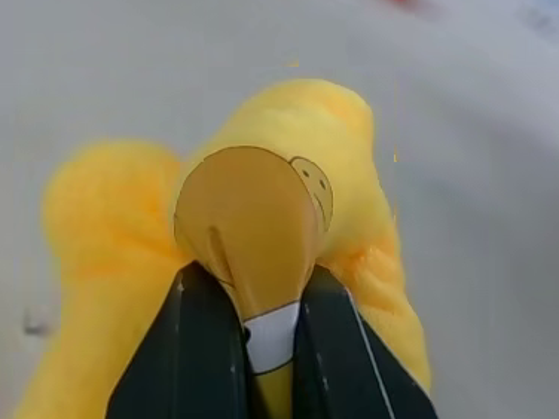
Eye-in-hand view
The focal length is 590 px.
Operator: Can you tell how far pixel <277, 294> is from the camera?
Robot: 2.9 inches.
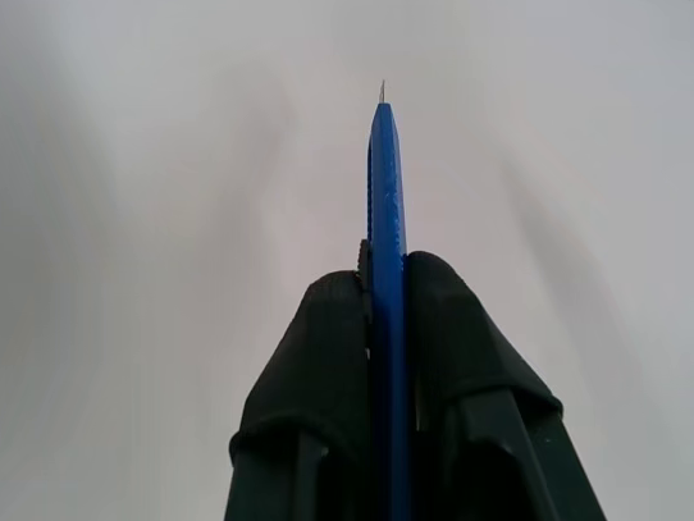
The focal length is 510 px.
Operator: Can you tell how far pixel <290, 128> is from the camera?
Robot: 7.4 inches.
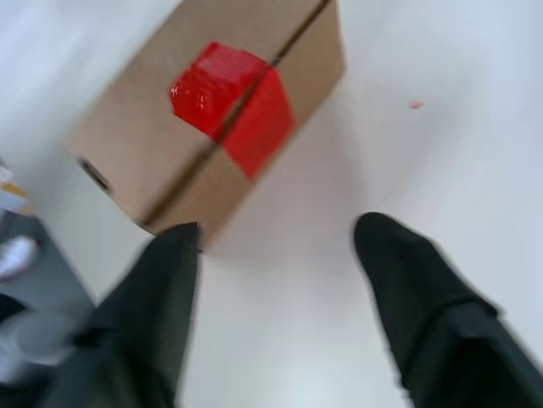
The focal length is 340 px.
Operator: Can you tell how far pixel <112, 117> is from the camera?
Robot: 6.8 inches.
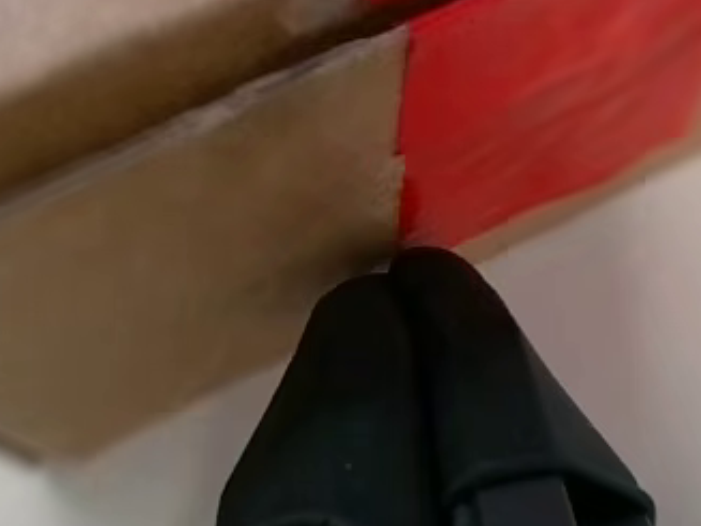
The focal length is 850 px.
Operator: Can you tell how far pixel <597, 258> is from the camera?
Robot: 4.2 inches.
